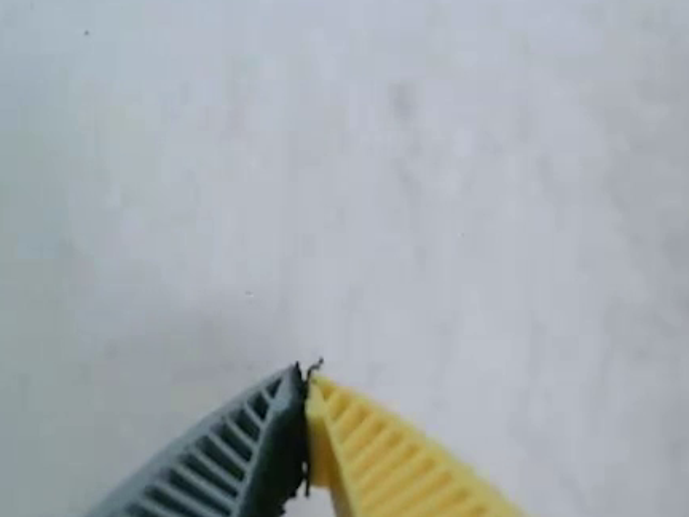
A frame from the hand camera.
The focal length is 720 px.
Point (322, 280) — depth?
17.2 cm.
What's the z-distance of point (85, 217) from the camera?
18.5 cm.
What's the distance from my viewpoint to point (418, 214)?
17.5 cm.
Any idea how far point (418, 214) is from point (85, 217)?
8.5 cm.
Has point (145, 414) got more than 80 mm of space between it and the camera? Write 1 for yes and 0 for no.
1
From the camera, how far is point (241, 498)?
9.7 cm.
